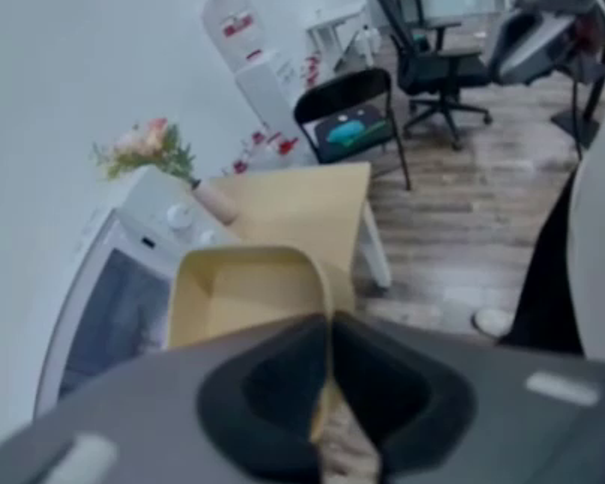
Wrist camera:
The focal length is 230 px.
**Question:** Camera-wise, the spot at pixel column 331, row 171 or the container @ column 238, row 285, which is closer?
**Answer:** The container @ column 238, row 285.

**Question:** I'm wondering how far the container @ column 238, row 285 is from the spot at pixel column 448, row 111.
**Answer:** Approx. 63.8 inches.

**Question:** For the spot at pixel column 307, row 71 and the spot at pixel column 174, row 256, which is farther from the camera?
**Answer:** The spot at pixel column 307, row 71.

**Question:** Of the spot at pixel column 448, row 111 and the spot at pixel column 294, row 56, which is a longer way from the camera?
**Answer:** The spot at pixel column 294, row 56.

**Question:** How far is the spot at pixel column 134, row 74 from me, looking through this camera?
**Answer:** Approx. 29.3 inches.

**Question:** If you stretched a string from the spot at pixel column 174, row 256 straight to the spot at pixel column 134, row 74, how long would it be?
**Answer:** Approx. 41.0 inches.

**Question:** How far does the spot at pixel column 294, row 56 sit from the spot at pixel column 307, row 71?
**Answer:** Approx. 10.9 inches.

